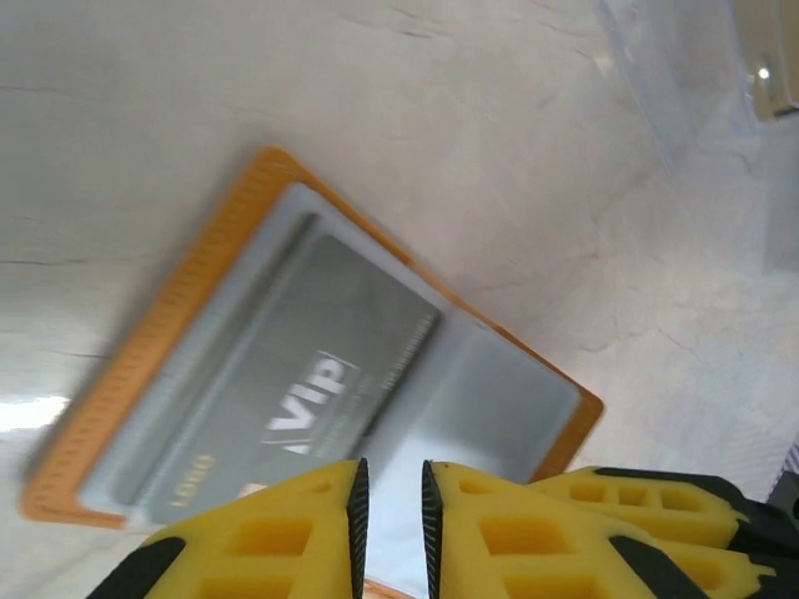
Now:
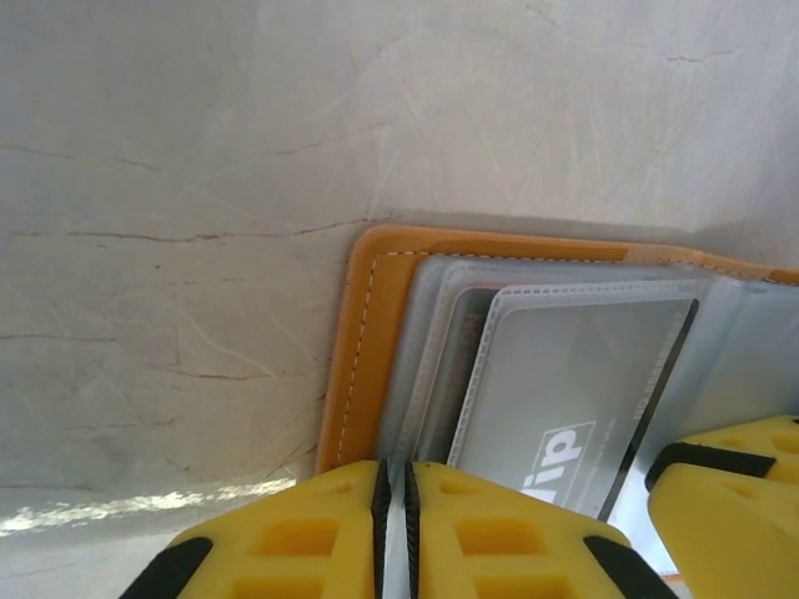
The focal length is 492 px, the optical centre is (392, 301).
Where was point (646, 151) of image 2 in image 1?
[387, 194]
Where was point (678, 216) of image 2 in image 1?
[429, 236]
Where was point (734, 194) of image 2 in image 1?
[470, 219]
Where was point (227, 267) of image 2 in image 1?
[92, 280]
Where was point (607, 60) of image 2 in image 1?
[340, 141]
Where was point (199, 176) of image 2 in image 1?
[68, 224]
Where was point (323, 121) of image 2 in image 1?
[148, 189]
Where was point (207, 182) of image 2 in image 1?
[74, 228]
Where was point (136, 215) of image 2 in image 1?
[28, 249]
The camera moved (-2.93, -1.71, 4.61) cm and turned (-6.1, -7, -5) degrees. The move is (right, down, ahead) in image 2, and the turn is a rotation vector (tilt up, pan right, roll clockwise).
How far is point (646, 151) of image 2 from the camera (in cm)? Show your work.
Match in image 1: (387, 194)
Lens distortion: small
Corrected for the turn = (387, 194) rotated by (6.1, 7, 5) degrees = (460, 139)
Shift in x = 460 - 646 = -186 px
Pixels from centre = 460 - 392 = 68 px
Depth = (focal length * move right - pixels from centre * move ahead) / shift = (492 * (-2.93) - 68 * 4.61) / (-186) = (-1441.56 - 313.48) / (-186) = -1755.04 / (-186) = 9.4 cm
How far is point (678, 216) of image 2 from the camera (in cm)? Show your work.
Match in image 1: (429, 236)
Lens distortion: small
Corrected for the turn = (429, 236) rotated by (6.1, 7, 5) degrees = (500, 186)
Shift in x = 500 - 678 = -178 px
Pixels from centre = 500 - 392 = 108 px
Depth = (focal length * move right - pixels from centre * move ahead) / shift = (492 * (-2.93) - 108 * 4.61) / (-178) = (-1441.56 - 497.88) / (-178) = -1939.44 / (-178) = 10.9 cm
